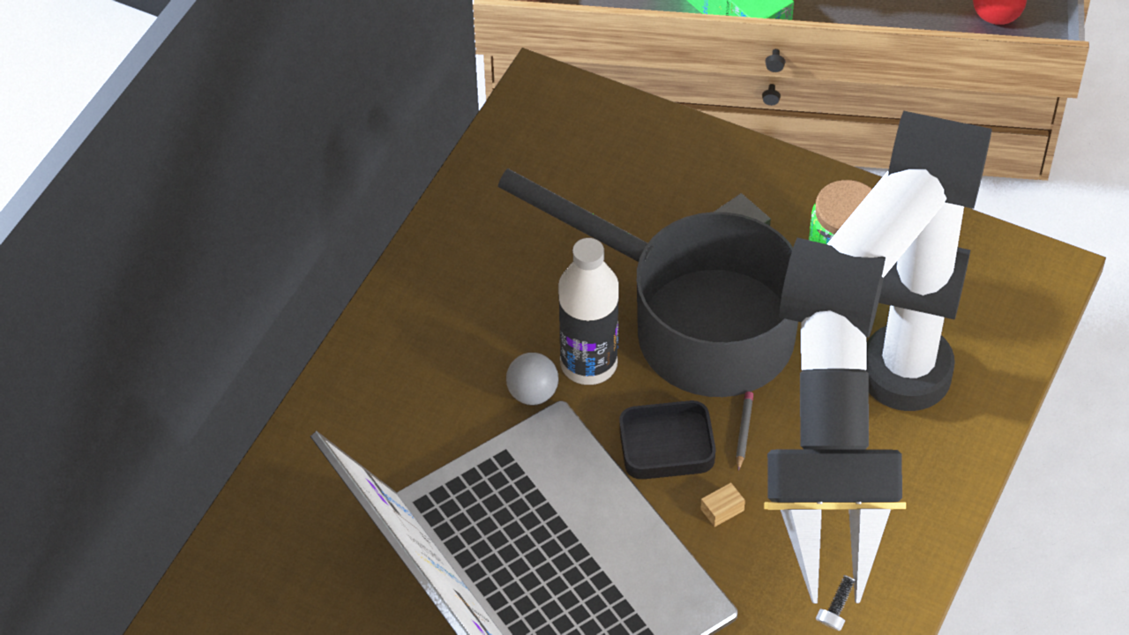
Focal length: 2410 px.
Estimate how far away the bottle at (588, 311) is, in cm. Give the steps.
Actual size ≈ 5.8 cm
Edge pixels: (559, 311), (617, 311)
Size in the image = 617 - 559 = 58 px
Depth = focal length × actual size / size in the image = 2410 × 5.8 / 58 = 241.0 cm
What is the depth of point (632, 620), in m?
2.30
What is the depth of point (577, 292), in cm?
236.9
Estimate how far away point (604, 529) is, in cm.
236.2
